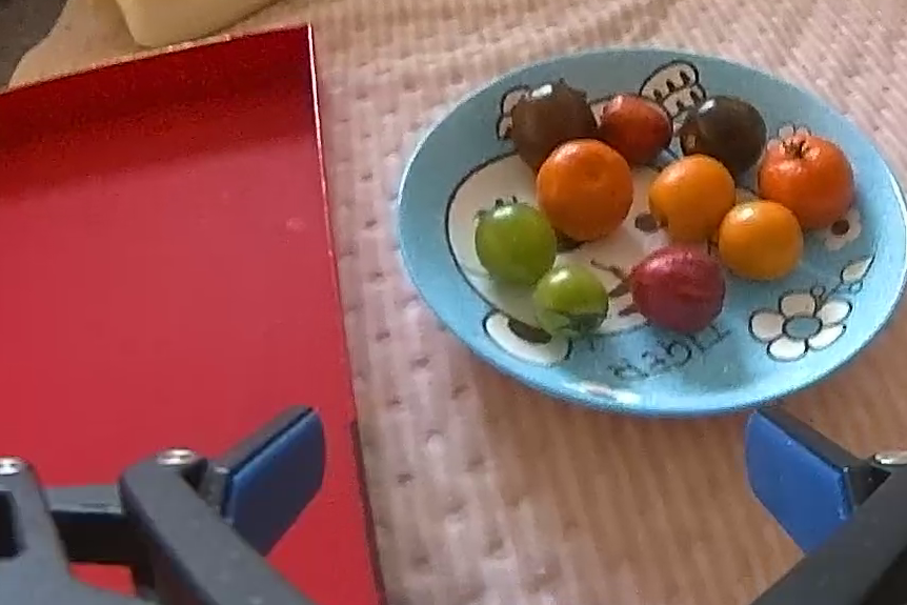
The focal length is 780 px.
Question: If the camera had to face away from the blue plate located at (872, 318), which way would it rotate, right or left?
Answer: left

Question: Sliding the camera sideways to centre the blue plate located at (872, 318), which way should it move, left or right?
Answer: right

